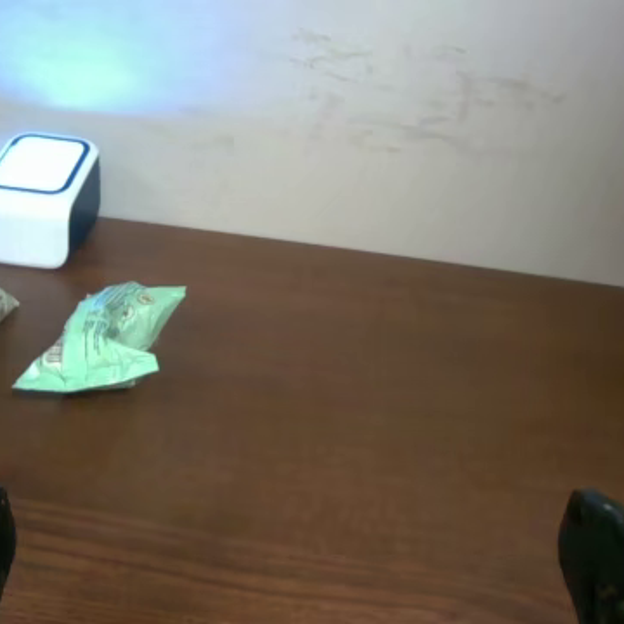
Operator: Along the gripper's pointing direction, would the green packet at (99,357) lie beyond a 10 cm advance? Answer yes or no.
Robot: Yes.
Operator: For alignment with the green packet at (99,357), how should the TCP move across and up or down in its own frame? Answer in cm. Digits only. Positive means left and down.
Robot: [11.6, 10.1]
